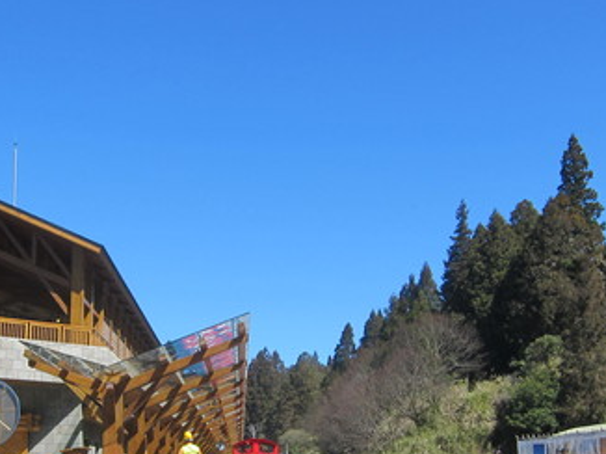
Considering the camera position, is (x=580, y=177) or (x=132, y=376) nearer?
(x=132, y=376)

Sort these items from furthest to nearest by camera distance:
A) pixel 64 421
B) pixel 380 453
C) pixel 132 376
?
pixel 380 453 → pixel 64 421 → pixel 132 376

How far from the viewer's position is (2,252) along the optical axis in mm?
32320

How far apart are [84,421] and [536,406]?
32.8 metres

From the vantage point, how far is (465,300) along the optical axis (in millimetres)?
78860

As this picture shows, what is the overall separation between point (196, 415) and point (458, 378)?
116ft

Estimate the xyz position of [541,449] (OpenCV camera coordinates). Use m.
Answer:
(10.68, 9.94, 46.53)

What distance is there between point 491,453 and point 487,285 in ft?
65.0

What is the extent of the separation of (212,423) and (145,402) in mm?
28438

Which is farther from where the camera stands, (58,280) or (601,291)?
(601,291)

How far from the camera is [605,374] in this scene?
178 feet

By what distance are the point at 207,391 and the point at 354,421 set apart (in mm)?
45400

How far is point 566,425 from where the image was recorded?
56698mm

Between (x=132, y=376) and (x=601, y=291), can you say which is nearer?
(x=132, y=376)

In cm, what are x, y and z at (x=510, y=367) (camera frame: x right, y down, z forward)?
(1379, 936, 6948)

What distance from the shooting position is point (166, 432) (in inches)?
1276

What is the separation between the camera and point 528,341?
68.1 metres

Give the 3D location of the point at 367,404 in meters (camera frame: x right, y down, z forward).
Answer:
(4.52, 12.52, 73.10)

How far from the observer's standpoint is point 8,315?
117 feet

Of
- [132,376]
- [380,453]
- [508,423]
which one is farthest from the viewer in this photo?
[380,453]

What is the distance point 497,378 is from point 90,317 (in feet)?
130

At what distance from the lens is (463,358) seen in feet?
238

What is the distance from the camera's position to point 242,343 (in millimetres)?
24532
